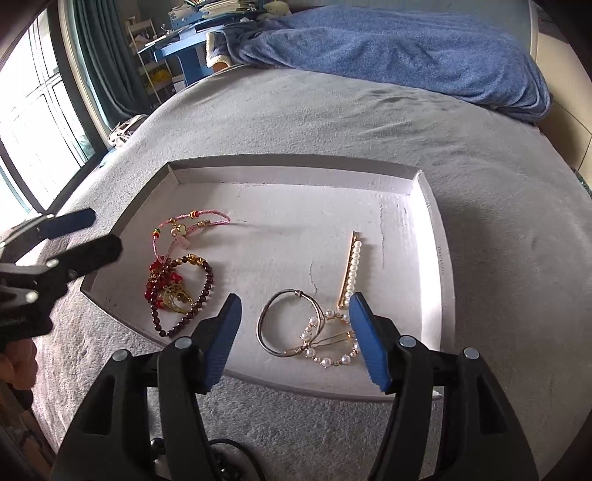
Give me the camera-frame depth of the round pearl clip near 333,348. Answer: ~13.3 cm
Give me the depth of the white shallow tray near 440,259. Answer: ~13.3 cm
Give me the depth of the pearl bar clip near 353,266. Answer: ~16.7 cm
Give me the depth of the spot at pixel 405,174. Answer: ~18.9 cm
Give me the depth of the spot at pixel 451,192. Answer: ~21.3 cm
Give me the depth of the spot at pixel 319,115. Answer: ~35.4 cm
